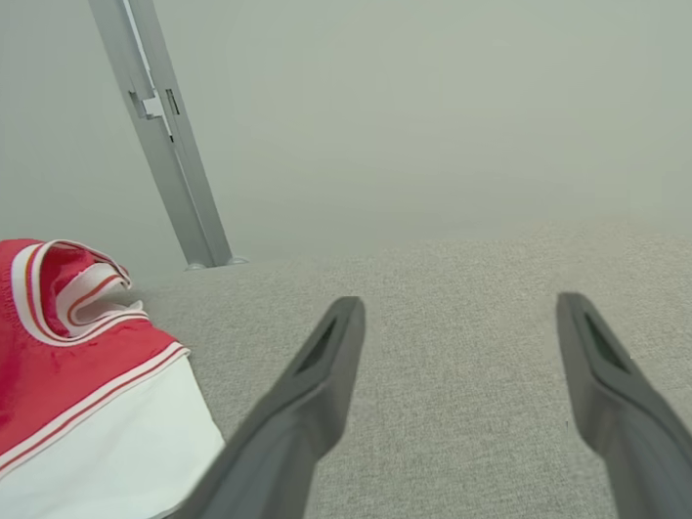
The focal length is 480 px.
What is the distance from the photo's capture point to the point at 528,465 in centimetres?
22.4

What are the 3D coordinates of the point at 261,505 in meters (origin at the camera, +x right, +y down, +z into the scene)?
(-0.011, 0.033, 0.066)

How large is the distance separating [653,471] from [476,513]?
0.174 m

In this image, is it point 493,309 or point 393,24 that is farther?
point 393,24

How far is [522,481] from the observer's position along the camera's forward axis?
8.56 inches

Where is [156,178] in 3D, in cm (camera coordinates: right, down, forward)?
(-27.9, -12.1, 78.4)

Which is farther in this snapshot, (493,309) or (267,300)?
(267,300)

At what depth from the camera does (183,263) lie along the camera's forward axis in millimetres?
842

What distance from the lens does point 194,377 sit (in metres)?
0.332

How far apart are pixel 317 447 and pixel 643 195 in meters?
0.863

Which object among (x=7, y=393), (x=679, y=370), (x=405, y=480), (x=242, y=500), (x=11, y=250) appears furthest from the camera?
(x=11, y=250)

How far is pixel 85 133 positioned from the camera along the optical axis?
29.72 inches

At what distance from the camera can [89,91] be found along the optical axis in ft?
2.391

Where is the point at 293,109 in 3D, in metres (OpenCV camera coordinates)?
(-0.074, -0.217, 0.726)

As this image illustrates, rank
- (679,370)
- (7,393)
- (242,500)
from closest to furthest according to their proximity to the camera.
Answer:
(242,500)
(679,370)
(7,393)

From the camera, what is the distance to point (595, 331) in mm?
85

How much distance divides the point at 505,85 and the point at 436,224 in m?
0.244

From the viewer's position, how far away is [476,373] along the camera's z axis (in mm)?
286

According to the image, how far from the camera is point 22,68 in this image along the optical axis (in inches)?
28.27

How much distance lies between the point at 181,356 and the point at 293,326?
75 millimetres

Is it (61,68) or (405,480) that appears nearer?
(405,480)

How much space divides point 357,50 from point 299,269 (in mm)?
380

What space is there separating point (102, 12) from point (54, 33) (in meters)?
0.071
